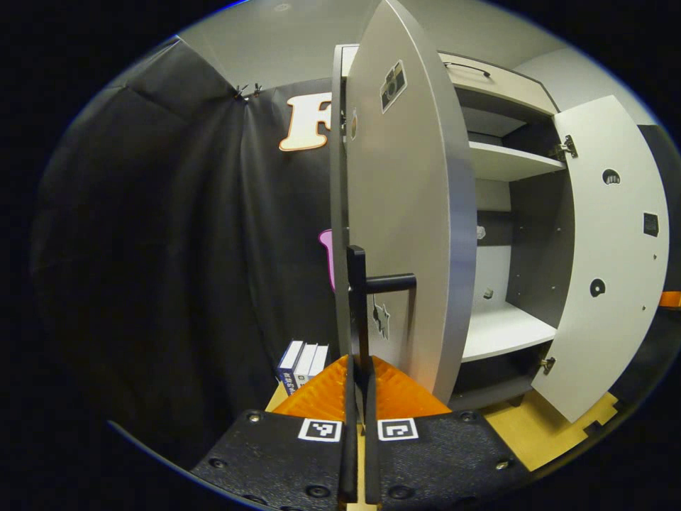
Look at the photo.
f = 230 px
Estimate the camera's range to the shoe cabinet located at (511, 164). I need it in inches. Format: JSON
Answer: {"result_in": 12.3}
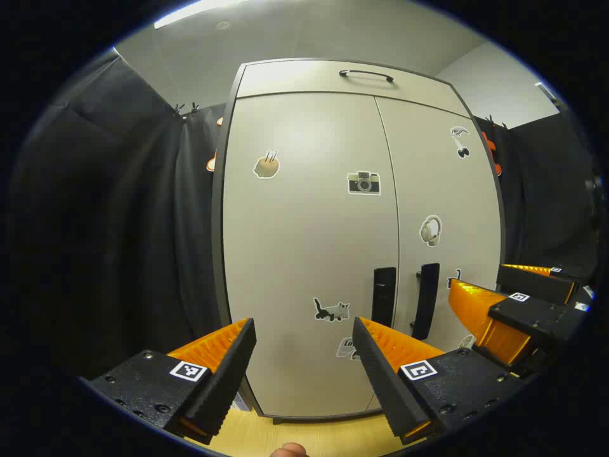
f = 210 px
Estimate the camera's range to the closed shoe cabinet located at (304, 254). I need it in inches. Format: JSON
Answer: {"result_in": 10.5}
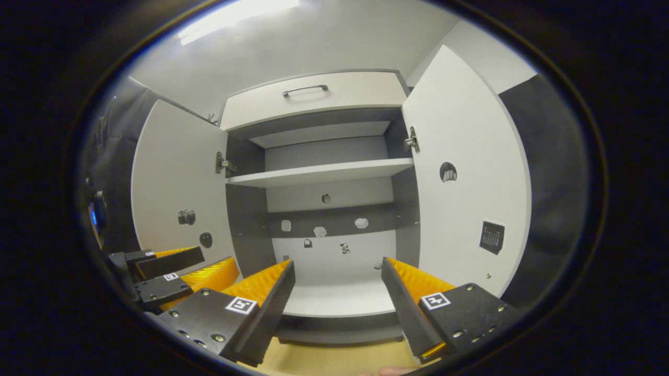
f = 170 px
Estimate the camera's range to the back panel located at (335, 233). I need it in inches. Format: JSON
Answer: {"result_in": 25.2}
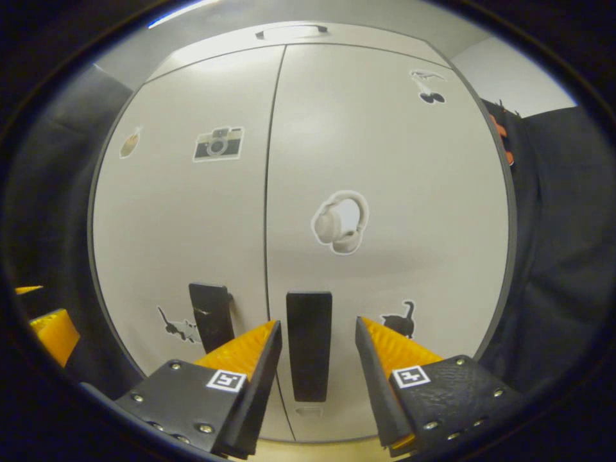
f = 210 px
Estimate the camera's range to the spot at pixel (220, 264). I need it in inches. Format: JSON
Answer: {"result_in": 6.6}
